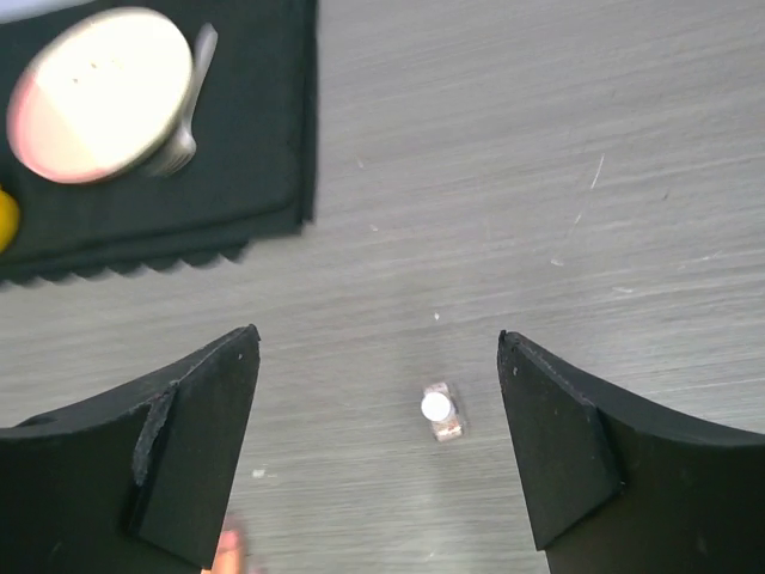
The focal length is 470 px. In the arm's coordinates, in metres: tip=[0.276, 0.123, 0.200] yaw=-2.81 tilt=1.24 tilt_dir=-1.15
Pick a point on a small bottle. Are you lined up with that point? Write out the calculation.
Small bottle: at (439, 409)
Spot straight below the gripper: (437, 398)
Gap right in the picture: about 0.000 m
Gap up in the picture: about -0.006 m
Picture right, in the arm's axes = (cos(yaw), sin(yaw)) = (cos(-2.81), sin(-2.81)) = (-0.946, -0.326)
Picture up, in the arm's axes = (-sin(yaw), cos(yaw)) = (0.326, -0.946)
Move = gap right * picture right + gap up * picture up = 0.000 * (-0.946, -0.326) + (-0.006) * (0.326, -0.946) = (-0.002, 0.006) m
New position = tip + move = (0.276, 0.123) + (-0.002, 0.006) = (0.274, 0.129) m
Length of the move = sqrt((-0.002)^2 + 0.006^2) = 0.006 m
Lined up (within 0.02 m)? 0.006 < 0.02, so yes
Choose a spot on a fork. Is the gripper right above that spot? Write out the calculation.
Fork: at (179, 150)
Spot straight below the gripper: (437, 398)
Gap right in the picture: about -0.240 m
Gap up in the picture: about 0.236 m
Picture right, in the arm's axes = (cos(yaw), sin(yaw)) = (cos(-2.81), sin(-2.81)) = (-0.946, -0.326)
Picture up, in the arm's axes = (-sin(yaw), cos(yaw)) = (0.326, -0.946)
Move = gap right * picture right + gap up * picture up = -0.240 * (-0.946, -0.326) + 0.236 * (0.326, -0.946) = (0.304, -0.145) m
New position = tip + move = (0.276, 0.123) + (0.304, -0.145) = (0.580, -0.022) m
Length of the move = sqrt(0.304^2 + (-0.145)^2) = 0.337 m
Lined up (within 0.02 m)? 0.337 >= 0.02, so no
